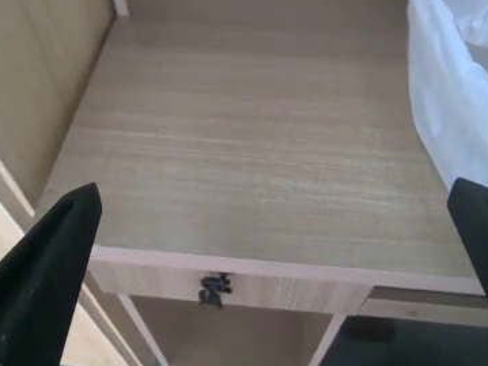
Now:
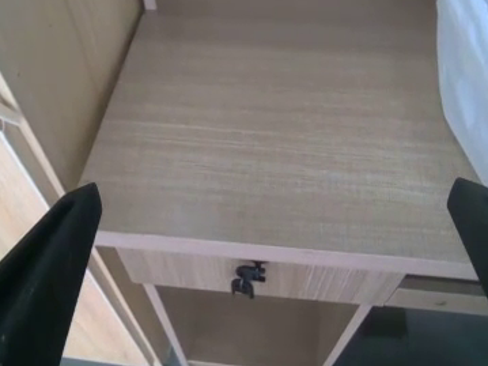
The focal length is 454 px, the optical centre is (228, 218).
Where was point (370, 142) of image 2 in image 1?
[338, 150]
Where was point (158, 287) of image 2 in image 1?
[132, 297]
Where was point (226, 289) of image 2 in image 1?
[195, 299]
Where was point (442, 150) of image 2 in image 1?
[411, 158]
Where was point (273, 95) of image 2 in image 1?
[243, 103]
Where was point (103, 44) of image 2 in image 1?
[71, 52]
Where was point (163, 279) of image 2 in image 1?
[133, 290]
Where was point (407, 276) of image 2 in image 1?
[375, 288]
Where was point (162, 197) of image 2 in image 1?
[125, 209]
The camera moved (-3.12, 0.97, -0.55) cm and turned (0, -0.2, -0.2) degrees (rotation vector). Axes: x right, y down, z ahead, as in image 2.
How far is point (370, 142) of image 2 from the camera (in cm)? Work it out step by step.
In image 1: (338, 150)
Lens distortion: small
Corrected for the turn = (338, 150) rotated by (0, 0.2, 0.2) degrees = (340, 150)
Shift in x = 340 - 370 = -30 px
Pixels from centre = 340 - 228 = 112 px
Depth = (focal length · move right - pixels from centre · move ahead) / shift = (454 · (-3.12) - 112 · (-0.55)) / (-30) = (-1416.48 - (-61.6)) / (-30) = -1354.88 / (-30) = 45.2 cm
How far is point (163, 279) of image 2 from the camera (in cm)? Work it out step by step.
In image 1: (133, 290)
Lens distortion: small
Corrected for the turn = (133, 290) rotated by (0, 0.2, 0.2) degrees = (134, 290)
Shift in x = 134 - 163 = -29 px
Pixels from centre = 134 - 228 = -94 px
Depth = (focal length · move right - pixels from centre · move ahead) / shift = (454 · (-3.12) - (-94) · (-0.55)) / (-29) = (-1416.48 - 51.7) / (-29) = -1468.18 / (-29) = 50.6 cm
